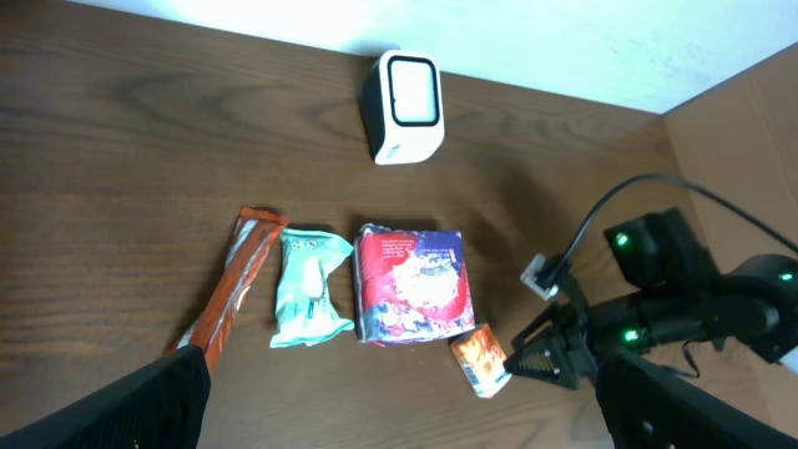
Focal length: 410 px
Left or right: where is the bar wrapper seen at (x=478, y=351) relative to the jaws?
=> right
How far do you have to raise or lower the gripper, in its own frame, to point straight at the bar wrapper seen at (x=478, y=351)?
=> down: 27.6 cm
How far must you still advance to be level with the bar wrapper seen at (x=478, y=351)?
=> 29.8 cm
